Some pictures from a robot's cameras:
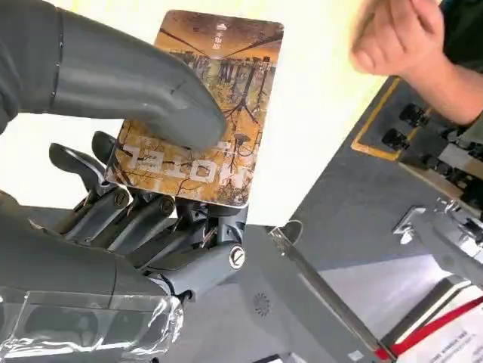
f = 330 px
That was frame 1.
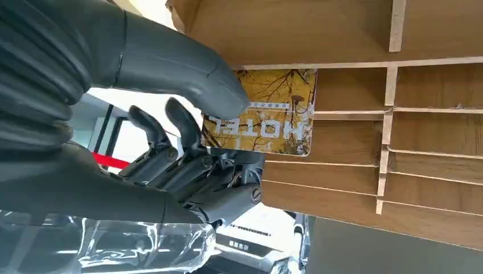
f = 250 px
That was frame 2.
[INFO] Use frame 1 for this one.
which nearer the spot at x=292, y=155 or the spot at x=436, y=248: spot at x=292, y=155
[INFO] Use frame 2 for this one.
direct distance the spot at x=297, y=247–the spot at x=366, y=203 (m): 2.13
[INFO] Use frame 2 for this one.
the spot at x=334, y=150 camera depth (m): 0.18
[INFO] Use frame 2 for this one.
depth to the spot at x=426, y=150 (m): 0.13
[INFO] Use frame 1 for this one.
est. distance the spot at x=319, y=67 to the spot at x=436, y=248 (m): 3.45
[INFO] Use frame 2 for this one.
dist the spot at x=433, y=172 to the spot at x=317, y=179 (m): 0.08
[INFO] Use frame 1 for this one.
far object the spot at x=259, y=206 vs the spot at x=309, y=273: spot at x=309, y=273
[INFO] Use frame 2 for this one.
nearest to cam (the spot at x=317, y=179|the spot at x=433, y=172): spot at x=433, y=172
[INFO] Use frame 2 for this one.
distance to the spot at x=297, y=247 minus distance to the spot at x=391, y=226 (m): 1.92
